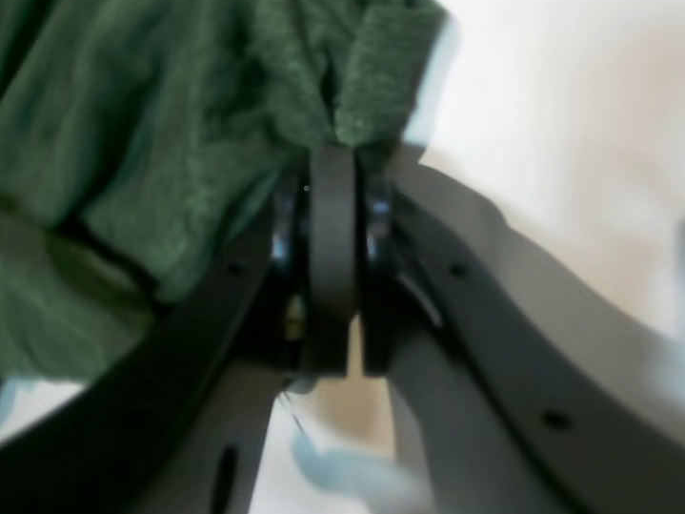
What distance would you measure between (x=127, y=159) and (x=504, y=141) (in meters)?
0.098

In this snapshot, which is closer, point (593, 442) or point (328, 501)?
point (593, 442)

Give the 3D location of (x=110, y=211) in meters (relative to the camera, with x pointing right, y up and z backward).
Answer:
(-0.064, 0.013, -0.143)

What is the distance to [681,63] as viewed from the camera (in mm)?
92

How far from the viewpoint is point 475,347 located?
0.220ft

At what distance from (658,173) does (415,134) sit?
4.8 cm

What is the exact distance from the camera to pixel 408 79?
0.106m

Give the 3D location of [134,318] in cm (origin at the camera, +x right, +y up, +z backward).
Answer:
(-5.6, -1.6, -14.3)

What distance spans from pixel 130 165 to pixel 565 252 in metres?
0.111

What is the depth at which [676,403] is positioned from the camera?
0.104 meters

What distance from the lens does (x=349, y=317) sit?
0.095 m

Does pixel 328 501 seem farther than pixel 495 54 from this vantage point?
Yes

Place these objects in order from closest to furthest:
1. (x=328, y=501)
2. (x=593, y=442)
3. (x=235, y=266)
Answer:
1. (x=593, y=442)
2. (x=235, y=266)
3. (x=328, y=501)

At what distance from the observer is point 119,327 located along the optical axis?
143 mm

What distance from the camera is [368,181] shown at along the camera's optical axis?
0.322ft

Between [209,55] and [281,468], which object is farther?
[281,468]

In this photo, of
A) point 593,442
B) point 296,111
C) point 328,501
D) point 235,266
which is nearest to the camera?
point 593,442

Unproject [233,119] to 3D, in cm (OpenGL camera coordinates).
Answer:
(-2.6, 3.2, -12.2)

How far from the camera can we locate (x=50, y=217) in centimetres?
14.9

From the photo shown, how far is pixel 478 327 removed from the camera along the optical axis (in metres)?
0.071

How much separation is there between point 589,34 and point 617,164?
0.025 m

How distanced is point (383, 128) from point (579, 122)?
0.127 ft
